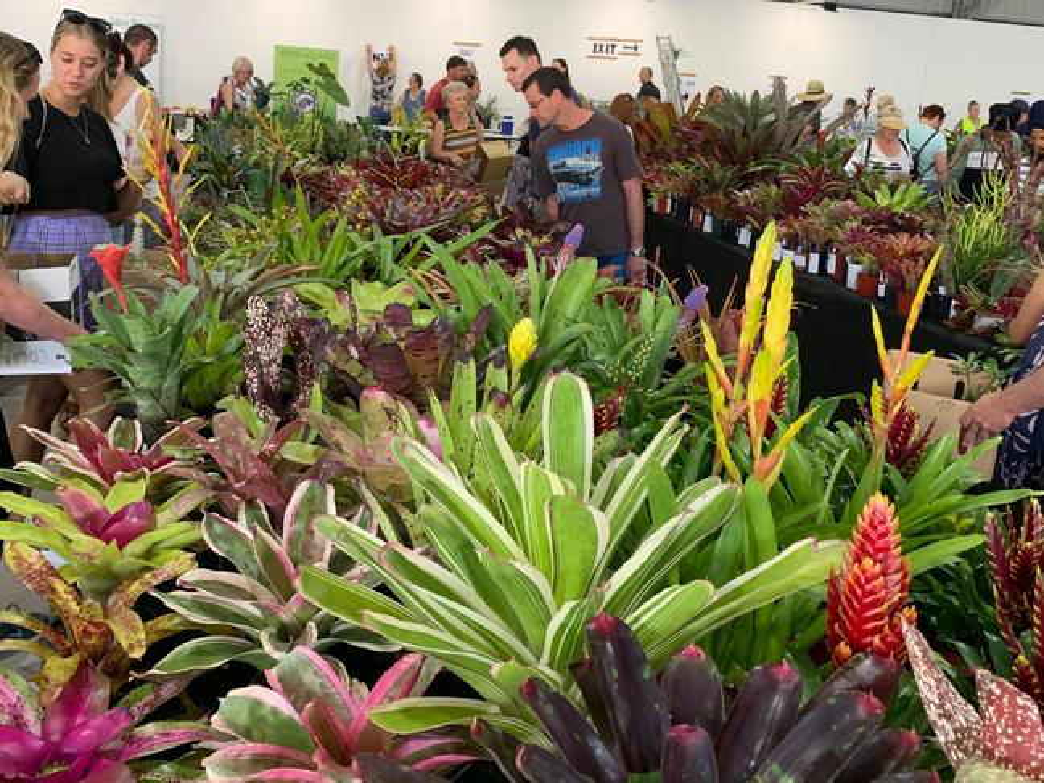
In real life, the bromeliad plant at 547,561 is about 0.77m long.
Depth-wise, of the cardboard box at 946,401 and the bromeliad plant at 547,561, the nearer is the bromeliad plant.
